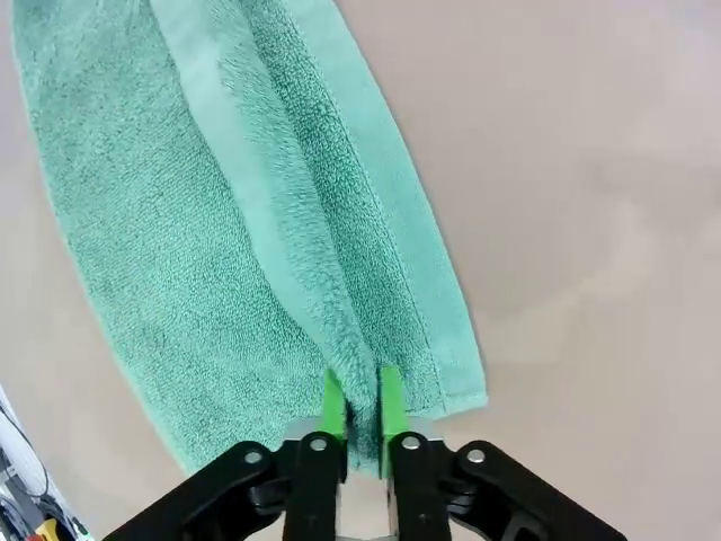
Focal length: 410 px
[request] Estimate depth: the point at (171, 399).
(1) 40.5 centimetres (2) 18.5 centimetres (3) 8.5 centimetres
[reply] 2
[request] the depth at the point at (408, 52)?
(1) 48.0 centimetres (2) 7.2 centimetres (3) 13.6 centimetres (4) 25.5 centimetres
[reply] 3
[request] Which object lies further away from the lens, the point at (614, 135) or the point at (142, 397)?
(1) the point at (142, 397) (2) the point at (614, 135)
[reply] 1
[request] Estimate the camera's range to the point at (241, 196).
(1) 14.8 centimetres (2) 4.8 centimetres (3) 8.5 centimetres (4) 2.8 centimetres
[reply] 1
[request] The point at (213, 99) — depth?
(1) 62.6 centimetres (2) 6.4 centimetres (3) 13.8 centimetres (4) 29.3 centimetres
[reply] 3
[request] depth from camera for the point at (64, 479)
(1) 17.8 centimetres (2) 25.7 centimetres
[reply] 2
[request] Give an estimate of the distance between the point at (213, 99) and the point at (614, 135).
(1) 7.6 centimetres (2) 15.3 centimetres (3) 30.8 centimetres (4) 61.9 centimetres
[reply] 2
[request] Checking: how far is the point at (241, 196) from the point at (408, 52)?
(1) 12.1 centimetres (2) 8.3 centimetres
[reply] 2
